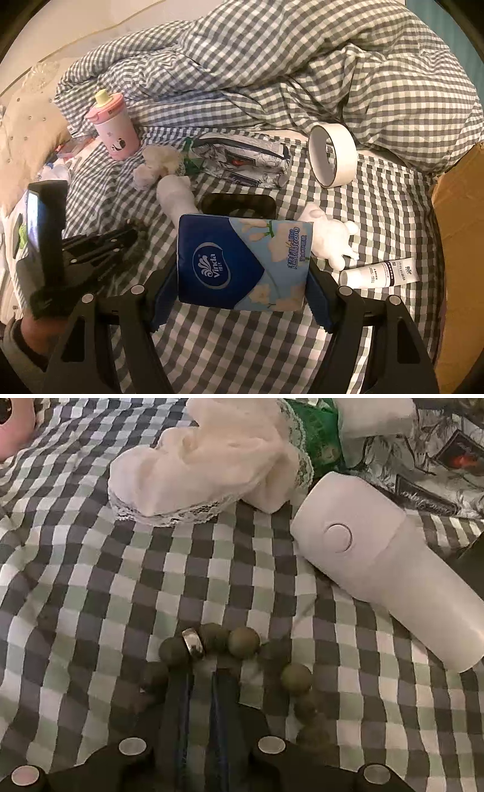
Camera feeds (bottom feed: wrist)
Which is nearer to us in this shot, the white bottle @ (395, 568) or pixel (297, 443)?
The white bottle @ (395, 568) is closest.
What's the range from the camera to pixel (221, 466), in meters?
Estimated at 0.14 meters.
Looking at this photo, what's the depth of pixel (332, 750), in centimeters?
Pixel (332, 750) sits about 10 centimeters away.
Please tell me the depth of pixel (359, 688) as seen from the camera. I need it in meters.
About 0.12 meters from the camera.
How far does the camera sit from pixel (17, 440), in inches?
Close to 7 inches.
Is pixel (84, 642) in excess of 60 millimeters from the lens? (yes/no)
yes
